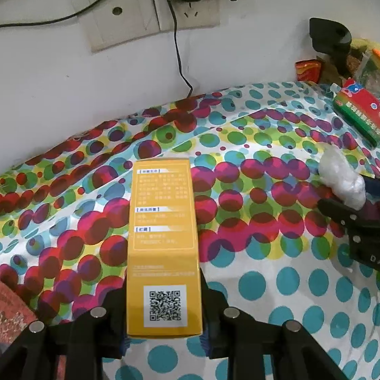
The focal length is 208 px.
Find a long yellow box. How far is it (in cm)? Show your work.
Position in the image: (163, 240)
Opposite edges: (127, 248), (198, 247)
Size in the image = sqrt((198 - 127)**2 + (248 - 247)**2) = 71 px
Real size ~ 2.9 cm
Depth = focal length * real size / size in the image = 208 * 2.9 / 71 = 8.5 cm
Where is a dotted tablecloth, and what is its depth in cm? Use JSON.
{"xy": [286, 288], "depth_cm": 14.6}
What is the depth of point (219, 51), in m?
0.22
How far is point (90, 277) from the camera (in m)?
0.18
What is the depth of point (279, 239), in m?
0.17
